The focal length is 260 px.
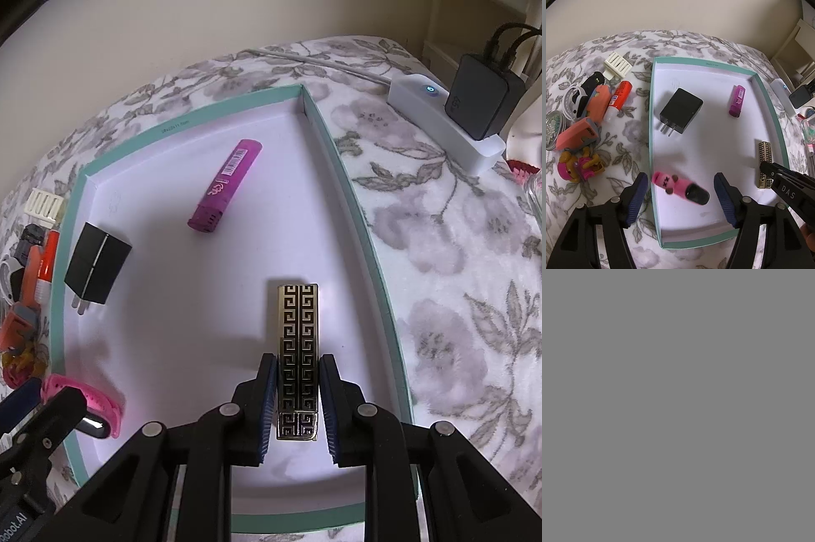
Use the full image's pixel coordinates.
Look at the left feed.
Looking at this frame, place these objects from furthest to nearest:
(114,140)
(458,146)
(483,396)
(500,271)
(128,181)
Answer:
(114,140)
(128,181)
(458,146)
(500,271)
(483,396)

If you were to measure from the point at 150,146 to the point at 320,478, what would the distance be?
0.291m

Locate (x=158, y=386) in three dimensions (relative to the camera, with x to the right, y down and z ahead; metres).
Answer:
(-0.075, 0.072, 0.142)

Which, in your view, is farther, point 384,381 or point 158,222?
point 158,222

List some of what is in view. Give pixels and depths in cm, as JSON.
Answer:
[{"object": "upright gold-and-black patterned case", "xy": [298, 354], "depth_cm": 11.9}]

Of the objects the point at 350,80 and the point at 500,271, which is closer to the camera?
the point at 500,271

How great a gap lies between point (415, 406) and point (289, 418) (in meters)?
0.073

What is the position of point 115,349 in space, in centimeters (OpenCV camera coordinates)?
(-11.4, 5.3, 15.6)

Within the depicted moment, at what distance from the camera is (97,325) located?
16.6 cm

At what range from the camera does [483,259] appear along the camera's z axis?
0.429 ft

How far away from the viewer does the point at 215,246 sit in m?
0.165

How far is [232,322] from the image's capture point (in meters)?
0.146

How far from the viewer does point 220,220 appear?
17.0 cm

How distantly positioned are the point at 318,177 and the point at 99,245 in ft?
0.527

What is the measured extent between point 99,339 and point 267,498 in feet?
0.535

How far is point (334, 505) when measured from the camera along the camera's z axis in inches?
3.95

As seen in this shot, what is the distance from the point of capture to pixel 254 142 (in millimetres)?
177

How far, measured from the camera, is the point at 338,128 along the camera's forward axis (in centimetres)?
18.7
